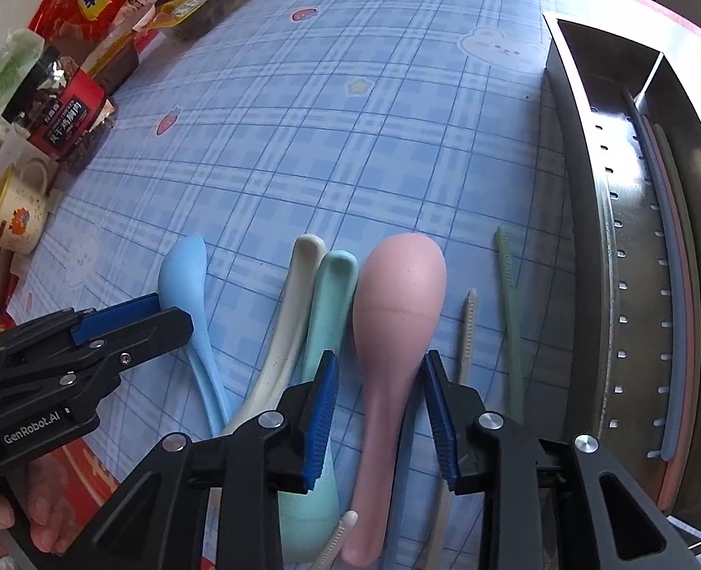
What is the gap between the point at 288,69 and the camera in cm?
20.1

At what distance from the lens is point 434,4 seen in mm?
191

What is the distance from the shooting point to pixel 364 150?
0.536ft

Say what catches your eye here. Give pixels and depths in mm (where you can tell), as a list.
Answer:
- cream chopstick (467, 335): 123 mm
- cream spoon (293, 304): 145 mm
- green chopstick (509, 315): 122 mm
- long metal utensil tray (576, 218): 119 mm
- mug (15, 210)
- pink spoon (397, 304): 111 mm

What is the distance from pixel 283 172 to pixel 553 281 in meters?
0.15

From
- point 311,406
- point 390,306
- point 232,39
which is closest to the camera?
point 311,406

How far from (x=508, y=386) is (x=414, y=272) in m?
0.06

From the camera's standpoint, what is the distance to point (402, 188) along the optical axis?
152mm

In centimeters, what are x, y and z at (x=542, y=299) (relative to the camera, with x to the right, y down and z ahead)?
(8.2, 0.7, 12.2)

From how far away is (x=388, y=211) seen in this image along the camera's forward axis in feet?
0.49

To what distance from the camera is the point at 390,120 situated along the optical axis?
16.5 centimetres

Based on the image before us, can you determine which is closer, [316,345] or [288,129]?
[316,345]

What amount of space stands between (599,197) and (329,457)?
0.481ft

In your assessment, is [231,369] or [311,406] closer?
[311,406]

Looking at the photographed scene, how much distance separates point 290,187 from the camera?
16.9 cm

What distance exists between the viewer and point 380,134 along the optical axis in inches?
6.44

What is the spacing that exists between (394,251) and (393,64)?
0.478ft

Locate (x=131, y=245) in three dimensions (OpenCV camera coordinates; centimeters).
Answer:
(-15.8, -2.6, 19.5)
